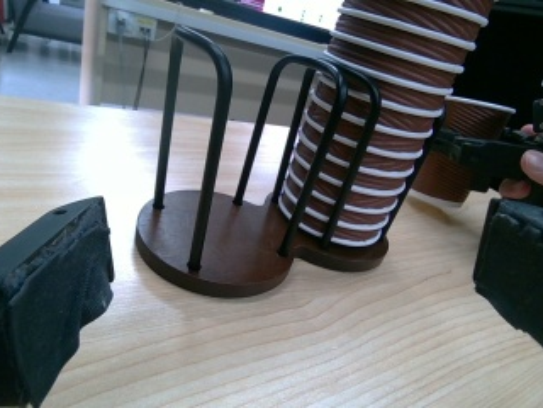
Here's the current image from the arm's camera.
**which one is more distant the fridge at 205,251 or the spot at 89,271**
Not in this picture

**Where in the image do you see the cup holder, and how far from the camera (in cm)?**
235,247, 24 cm

